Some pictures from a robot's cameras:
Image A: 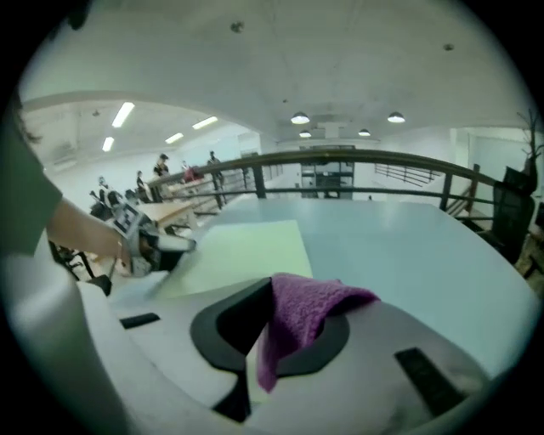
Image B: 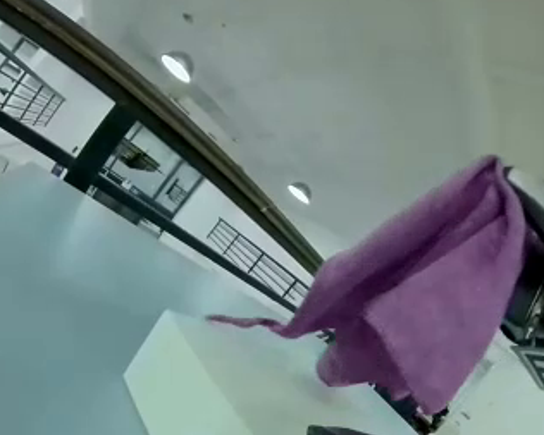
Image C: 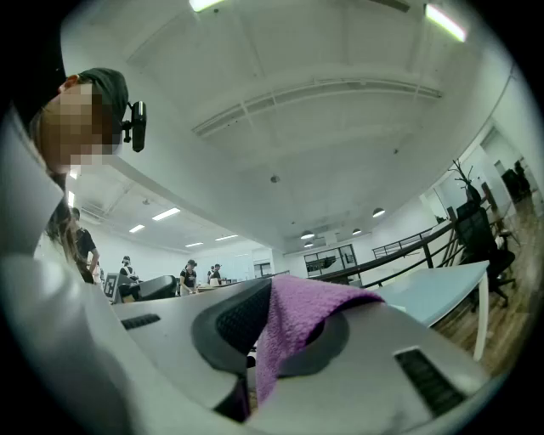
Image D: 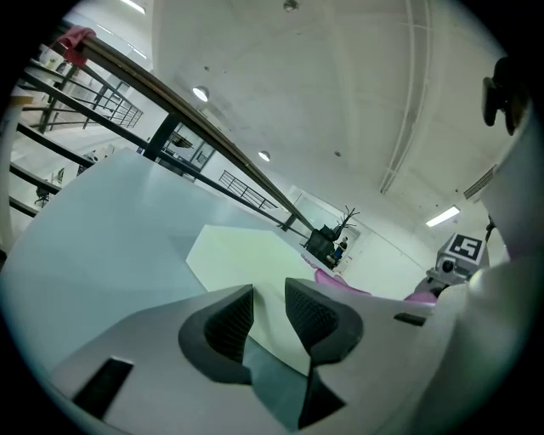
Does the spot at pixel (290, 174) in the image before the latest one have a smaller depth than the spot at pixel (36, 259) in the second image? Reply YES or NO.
NO
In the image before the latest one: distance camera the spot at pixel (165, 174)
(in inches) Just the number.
52.2
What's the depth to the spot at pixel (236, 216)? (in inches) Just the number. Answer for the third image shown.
112.7
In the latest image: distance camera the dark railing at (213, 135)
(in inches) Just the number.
20.3
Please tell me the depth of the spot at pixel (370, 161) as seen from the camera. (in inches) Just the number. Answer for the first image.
24.1
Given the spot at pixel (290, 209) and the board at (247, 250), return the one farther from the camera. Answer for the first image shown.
spot at pixel (290, 209)
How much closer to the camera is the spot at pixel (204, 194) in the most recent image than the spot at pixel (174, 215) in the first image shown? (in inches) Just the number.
12.5
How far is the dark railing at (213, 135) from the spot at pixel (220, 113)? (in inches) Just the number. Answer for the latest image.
228.8
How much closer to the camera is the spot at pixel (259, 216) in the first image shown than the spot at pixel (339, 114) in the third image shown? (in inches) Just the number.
59.4
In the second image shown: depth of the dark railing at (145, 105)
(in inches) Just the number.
22.2
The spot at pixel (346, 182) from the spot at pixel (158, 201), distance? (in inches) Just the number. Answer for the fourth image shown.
189.2
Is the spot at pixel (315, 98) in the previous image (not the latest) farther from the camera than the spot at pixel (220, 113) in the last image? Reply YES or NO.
NO
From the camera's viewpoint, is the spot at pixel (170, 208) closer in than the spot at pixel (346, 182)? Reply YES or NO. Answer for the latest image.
YES
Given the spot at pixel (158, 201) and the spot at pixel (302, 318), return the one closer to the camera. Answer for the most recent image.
spot at pixel (302, 318)
